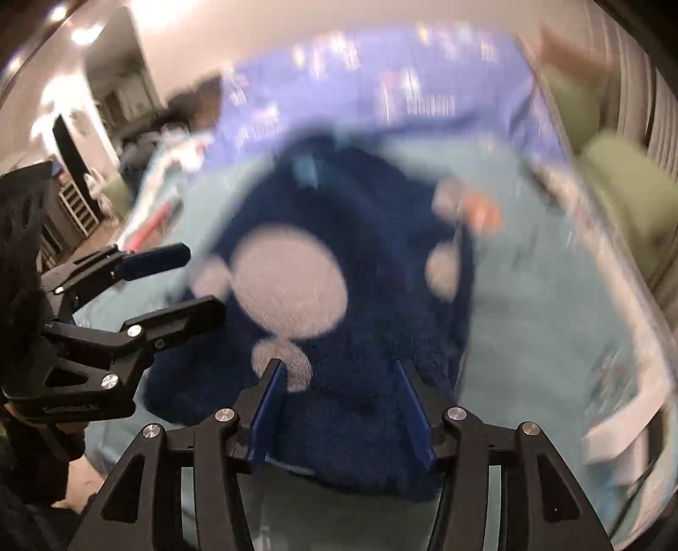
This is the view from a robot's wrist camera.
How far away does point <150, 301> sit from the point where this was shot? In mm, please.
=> 331 millimeters
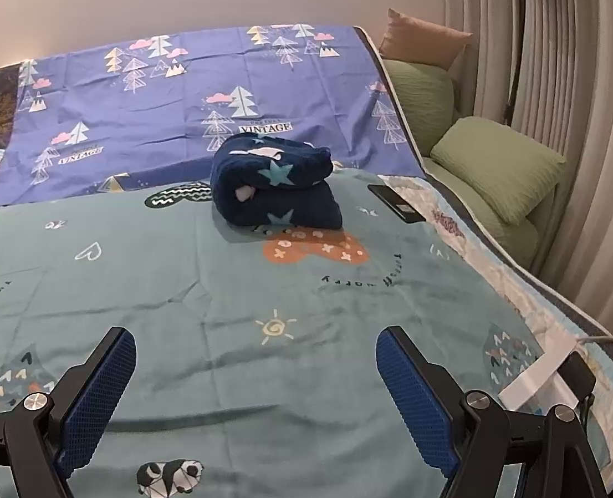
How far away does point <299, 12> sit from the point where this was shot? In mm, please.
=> 1224 millimeters
